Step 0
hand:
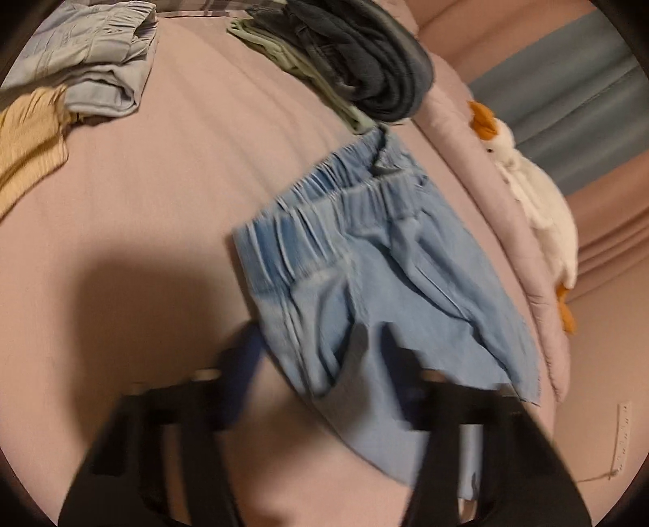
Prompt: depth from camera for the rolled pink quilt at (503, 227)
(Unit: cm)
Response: 38.7

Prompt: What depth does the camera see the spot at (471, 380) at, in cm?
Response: 18.5

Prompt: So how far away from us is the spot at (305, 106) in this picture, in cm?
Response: 19.1

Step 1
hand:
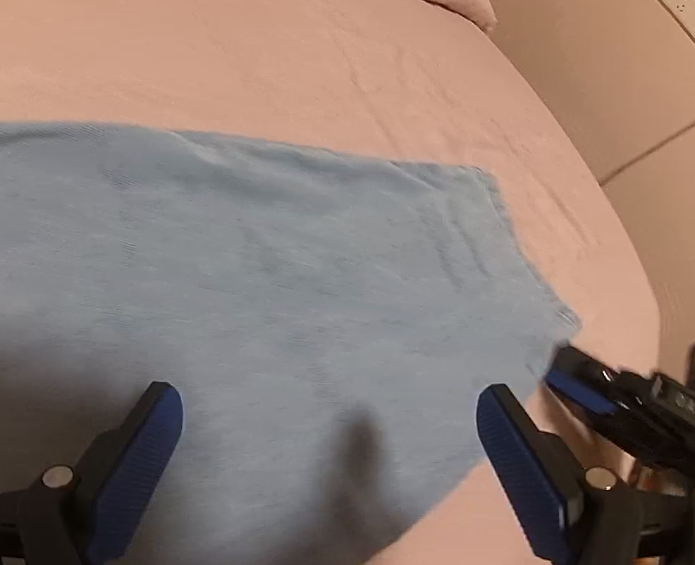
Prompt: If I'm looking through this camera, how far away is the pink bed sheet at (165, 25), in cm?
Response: 20.3

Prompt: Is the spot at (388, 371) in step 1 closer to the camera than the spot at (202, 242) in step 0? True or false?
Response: false

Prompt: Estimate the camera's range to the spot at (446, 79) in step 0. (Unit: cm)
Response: 55.9

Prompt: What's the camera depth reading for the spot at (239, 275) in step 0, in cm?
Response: 10.8

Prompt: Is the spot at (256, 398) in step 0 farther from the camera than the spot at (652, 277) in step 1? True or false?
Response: false

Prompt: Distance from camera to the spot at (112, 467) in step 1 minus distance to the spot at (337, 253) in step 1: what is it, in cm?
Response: -11.9

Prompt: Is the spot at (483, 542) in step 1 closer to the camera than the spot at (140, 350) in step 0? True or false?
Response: false

